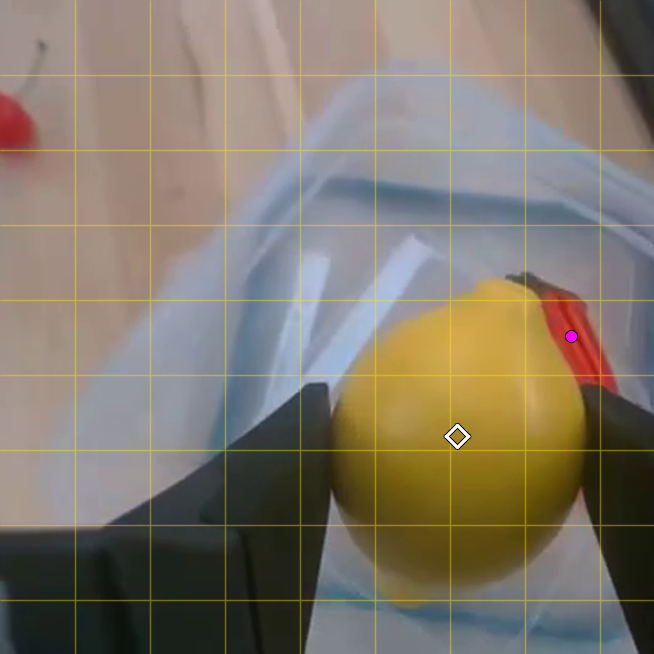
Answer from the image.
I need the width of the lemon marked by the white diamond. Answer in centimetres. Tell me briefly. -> Roughly 4.1 cm.
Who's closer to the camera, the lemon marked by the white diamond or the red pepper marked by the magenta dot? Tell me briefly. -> Looks like the lemon.
